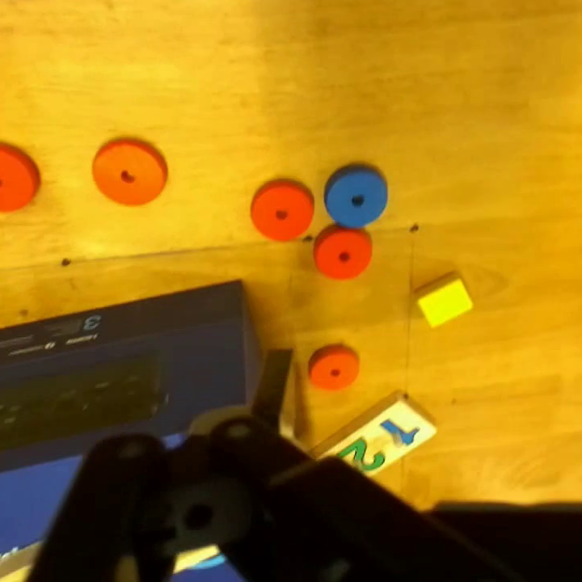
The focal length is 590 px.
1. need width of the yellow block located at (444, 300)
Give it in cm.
roughly 3.5 cm
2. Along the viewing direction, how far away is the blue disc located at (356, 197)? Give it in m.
Close to 0.355 m.
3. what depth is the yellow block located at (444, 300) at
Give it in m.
That's 0.403 m.
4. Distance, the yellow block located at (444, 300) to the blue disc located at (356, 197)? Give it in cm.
9.9 cm or so.
